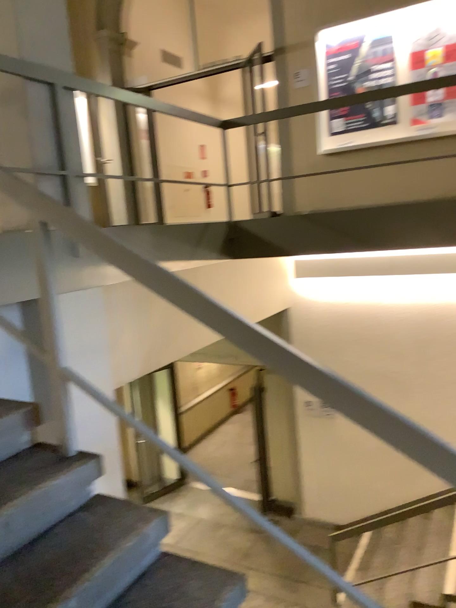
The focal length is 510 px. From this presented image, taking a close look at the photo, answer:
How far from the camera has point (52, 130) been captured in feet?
9.25

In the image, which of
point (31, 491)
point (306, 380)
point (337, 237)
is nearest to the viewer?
point (306, 380)

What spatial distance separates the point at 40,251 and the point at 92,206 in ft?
3.23

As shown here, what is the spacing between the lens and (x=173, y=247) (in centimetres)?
368

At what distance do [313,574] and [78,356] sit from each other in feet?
6.98

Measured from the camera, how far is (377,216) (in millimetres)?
4180

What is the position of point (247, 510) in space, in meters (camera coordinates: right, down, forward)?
(0.05, 0.53, 1.26)

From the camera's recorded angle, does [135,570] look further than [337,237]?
No

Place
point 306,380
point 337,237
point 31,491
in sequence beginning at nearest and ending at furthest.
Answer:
point 306,380
point 31,491
point 337,237

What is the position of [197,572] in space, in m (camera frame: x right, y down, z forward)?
(-0.10, 0.90, 1.64)

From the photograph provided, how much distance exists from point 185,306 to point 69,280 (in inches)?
68.8

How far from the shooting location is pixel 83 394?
1806 millimetres

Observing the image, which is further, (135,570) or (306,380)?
(135,570)

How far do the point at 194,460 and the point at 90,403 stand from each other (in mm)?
486

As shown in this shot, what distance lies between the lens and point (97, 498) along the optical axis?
183 cm

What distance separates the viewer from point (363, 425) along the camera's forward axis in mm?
1293

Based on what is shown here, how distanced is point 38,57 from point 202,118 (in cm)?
174

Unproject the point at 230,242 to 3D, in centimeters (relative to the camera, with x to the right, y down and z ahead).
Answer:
(3, -47, 433)

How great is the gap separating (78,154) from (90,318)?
100 cm

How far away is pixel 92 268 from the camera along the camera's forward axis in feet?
10.0

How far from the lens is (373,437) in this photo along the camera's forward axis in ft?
4.20

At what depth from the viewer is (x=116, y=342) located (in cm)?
388

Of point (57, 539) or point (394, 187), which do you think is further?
point (394, 187)
